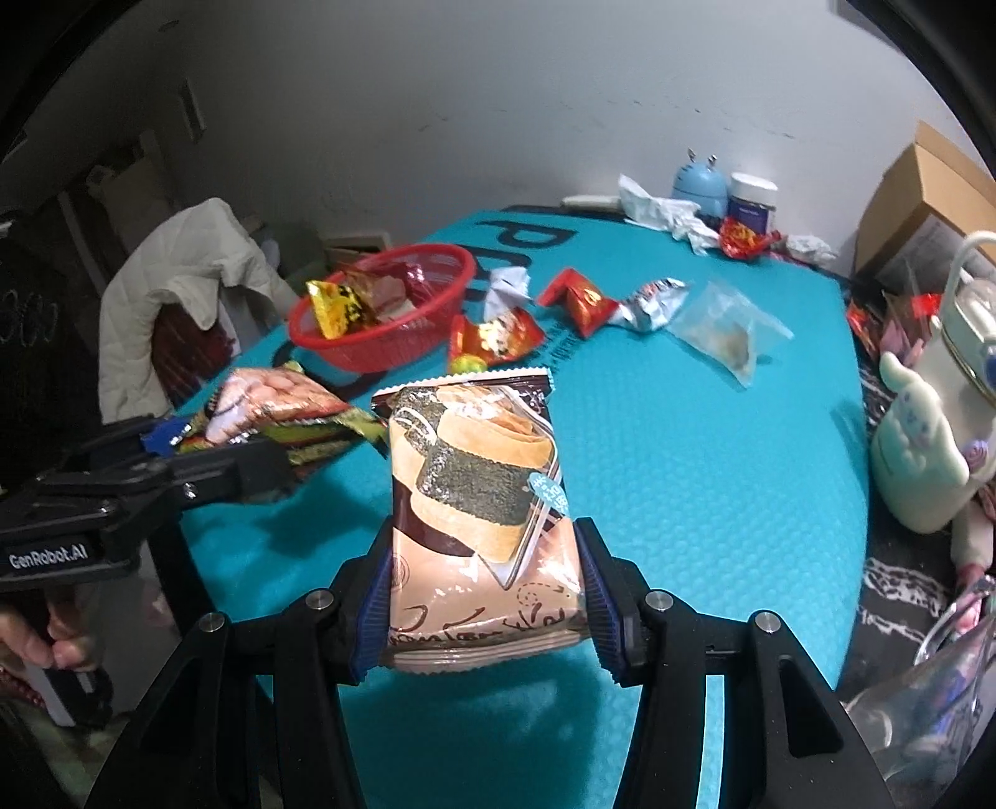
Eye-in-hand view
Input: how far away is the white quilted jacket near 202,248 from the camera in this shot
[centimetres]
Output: roughly 56.2 cm
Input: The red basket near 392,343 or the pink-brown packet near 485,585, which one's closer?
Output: the pink-brown packet
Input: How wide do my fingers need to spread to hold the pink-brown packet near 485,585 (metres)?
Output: roughly 0.051 m
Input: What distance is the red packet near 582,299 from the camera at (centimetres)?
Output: roughly 29.5 cm
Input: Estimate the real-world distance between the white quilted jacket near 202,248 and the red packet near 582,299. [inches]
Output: roughly 30.2 in
